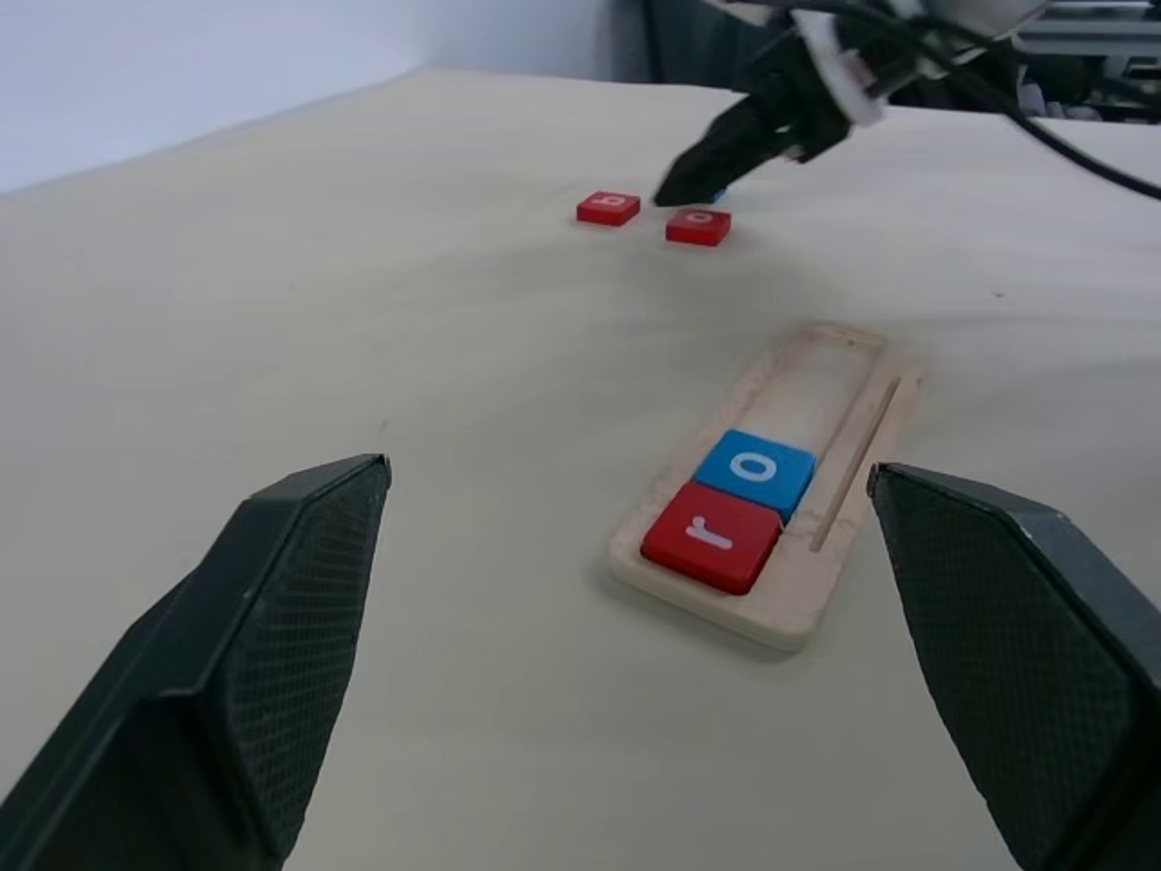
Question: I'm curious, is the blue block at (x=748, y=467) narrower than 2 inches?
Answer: yes

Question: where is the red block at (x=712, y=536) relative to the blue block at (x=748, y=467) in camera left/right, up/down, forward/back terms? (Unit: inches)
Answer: 0.6 inches left, 0.7 inches down and 0.9 inches back

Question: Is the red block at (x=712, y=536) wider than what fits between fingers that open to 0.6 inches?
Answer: yes

